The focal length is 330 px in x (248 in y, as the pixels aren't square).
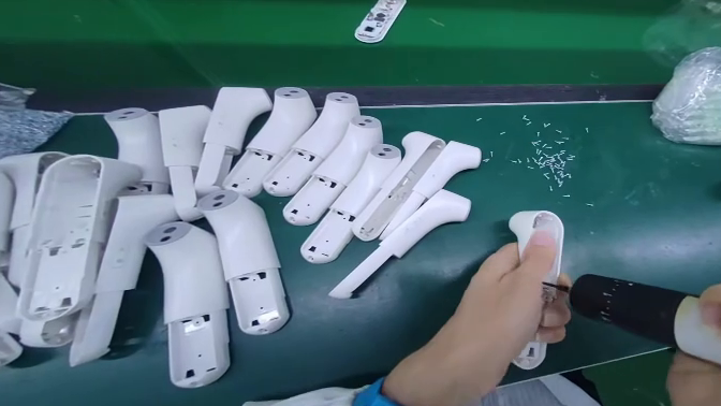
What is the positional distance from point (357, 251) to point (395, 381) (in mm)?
144

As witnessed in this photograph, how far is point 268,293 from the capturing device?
30.7 cm

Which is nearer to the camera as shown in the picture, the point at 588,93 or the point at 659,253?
the point at 659,253

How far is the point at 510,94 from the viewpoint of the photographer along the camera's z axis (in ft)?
1.152

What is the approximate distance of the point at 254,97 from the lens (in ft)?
1.190

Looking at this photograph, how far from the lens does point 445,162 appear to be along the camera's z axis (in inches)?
11.82

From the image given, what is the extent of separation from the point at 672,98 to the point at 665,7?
0.799 m

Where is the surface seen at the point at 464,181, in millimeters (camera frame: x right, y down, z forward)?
(102, -28, 326)

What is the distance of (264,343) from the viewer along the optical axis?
0.984ft

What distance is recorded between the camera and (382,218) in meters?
0.308

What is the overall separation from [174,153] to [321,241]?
151 mm

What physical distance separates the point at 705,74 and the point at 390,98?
367mm

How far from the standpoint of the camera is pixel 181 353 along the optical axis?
30.3 cm

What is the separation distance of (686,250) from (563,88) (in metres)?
0.285

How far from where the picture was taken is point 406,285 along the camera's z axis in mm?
297

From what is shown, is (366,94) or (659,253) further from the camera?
(366,94)

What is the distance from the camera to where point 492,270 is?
0.211 m

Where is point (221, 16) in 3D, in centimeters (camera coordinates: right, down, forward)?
(-22.2, -41.9, 65.0)

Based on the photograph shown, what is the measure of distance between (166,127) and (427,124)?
0.223m

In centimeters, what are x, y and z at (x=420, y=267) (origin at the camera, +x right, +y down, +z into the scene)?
(5.3, 7.4, 30.1)
